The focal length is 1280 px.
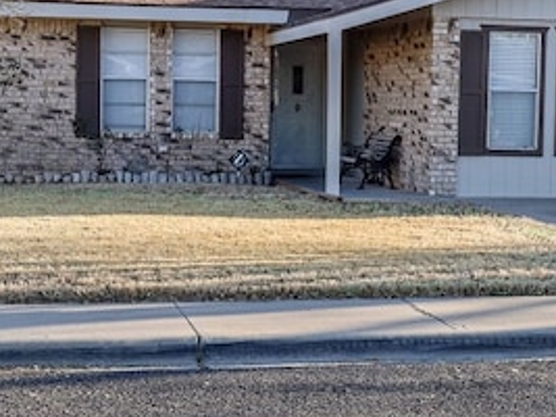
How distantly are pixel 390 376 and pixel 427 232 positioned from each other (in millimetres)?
6404

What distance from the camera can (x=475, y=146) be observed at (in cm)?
1818

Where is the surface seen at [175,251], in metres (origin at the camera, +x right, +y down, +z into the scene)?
(-0.95, 0.40, 11.89)

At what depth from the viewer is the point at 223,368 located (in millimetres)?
7829

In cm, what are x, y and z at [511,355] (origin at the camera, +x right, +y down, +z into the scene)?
(151, 95, 828)

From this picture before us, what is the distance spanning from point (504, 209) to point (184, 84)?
6553 millimetres

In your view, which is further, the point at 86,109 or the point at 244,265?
the point at 86,109

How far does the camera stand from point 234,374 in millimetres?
7571

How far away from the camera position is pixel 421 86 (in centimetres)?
1860

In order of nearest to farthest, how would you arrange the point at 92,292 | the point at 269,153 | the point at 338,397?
the point at 338,397 < the point at 92,292 < the point at 269,153

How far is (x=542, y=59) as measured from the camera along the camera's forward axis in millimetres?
18259

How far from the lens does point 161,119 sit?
2083cm

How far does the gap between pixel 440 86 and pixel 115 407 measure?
12.0 meters

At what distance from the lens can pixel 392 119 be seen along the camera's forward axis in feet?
66.7

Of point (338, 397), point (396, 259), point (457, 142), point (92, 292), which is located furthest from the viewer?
point (457, 142)

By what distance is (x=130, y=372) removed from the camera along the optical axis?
7.60 metres

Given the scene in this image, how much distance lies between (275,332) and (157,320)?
895mm

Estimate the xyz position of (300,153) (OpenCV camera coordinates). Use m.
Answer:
(0.41, -0.99, 23.08)

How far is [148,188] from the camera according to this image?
19382 millimetres

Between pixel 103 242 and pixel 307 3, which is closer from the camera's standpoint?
pixel 103 242

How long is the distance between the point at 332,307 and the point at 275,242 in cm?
330

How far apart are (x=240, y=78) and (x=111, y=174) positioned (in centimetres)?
262
